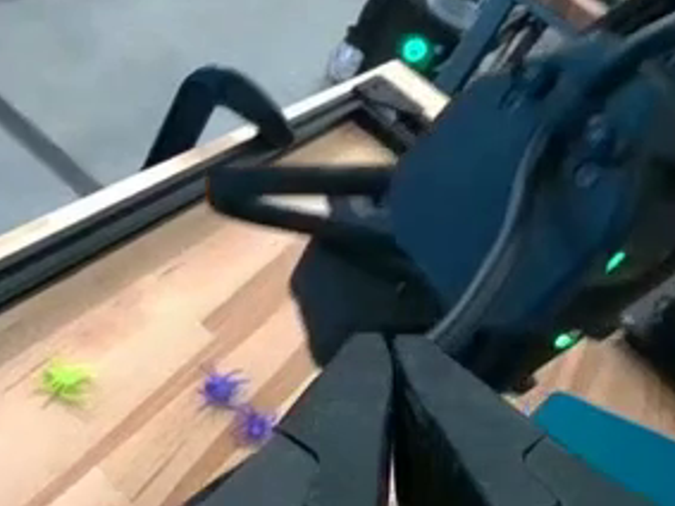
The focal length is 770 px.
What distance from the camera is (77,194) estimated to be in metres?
1.792

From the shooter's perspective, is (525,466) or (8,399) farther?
(8,399)

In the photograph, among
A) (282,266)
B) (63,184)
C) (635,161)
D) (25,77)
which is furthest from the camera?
(25,77)

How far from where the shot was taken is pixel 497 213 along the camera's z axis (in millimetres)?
199

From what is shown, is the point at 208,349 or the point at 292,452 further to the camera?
the point at 208,349

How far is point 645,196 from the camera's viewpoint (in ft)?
0.615

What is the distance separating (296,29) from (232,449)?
279.3 cm

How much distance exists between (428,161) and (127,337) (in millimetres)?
279

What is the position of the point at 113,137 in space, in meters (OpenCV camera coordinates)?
(-0.590, -0.304, 2.015)

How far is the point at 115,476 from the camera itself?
0.377m

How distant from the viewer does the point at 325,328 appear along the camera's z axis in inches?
10.11

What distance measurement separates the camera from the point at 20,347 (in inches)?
15.79

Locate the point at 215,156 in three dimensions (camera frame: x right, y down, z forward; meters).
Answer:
(-0.091, -0.072, 0.577)

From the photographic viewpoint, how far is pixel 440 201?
209mm

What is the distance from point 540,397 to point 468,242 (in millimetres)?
408

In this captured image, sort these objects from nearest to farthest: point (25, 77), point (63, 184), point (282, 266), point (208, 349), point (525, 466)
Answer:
point (525, 466) → point (208, 349) → point (282, 266) → point (63, 184) → point (25, 77)

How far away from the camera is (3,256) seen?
418mm

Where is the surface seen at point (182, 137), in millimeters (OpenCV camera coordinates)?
(-129, -96, 641)

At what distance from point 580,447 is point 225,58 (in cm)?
231.1

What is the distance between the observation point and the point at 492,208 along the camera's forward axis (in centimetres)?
20.0

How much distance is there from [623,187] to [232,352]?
1.059 feet

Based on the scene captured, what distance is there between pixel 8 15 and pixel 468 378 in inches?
94.87

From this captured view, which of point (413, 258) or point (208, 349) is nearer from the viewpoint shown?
point (413, 258)
